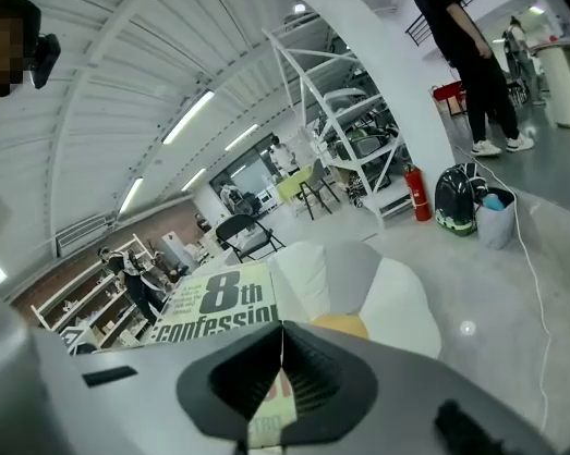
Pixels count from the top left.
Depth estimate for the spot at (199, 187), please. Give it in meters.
Its depth is about 5.12 m.
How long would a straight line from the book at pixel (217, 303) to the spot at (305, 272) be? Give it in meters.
About 0.61 m.
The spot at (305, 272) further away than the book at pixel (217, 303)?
yes
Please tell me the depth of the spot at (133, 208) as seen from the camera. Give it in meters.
Depth: 4.26 m.
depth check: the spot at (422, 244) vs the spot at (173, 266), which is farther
Farther: the spot at (173, 266)
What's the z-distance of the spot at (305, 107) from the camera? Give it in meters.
That's 1.93 m.
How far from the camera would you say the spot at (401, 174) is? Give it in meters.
Somewhere near 1.79 m.
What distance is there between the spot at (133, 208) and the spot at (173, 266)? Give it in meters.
approx 2.39 m
